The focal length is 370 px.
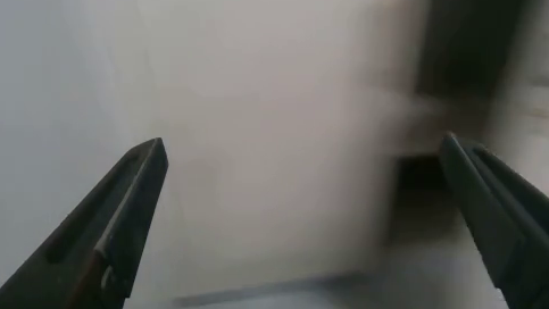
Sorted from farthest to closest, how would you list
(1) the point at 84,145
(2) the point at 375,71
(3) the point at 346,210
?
(3) the point at 346,210 > (2) the point at 375,71 > (1) the point at 84,145

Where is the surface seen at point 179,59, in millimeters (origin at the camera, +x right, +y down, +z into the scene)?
(-119, -118, 464)

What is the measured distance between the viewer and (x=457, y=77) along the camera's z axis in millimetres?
564

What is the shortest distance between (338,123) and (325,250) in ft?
0.95

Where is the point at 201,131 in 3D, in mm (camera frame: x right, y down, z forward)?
(-105, -34, 540)

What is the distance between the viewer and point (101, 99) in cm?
40.4

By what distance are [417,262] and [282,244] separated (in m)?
0.35

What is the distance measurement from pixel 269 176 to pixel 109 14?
1.065ft

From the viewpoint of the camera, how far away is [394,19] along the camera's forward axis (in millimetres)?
490

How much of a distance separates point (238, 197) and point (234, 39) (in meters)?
0.27

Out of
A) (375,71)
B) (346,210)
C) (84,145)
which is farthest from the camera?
(346,210)

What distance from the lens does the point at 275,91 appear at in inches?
20.63

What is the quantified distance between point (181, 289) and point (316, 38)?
0.54 meters

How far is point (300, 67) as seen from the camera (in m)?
0.51

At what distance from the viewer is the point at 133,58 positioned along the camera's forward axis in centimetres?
45.0

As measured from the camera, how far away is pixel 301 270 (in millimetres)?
758

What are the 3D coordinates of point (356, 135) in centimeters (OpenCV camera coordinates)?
(13.2, -3.0, 59.3)

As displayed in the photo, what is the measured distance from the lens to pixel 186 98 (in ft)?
1.65

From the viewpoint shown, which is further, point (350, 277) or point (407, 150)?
point (350, 277)

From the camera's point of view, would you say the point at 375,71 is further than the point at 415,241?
No

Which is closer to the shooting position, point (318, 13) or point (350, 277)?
point (318, 13)

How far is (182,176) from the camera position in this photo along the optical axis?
1.896 feet

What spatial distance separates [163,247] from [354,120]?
15.45 inches
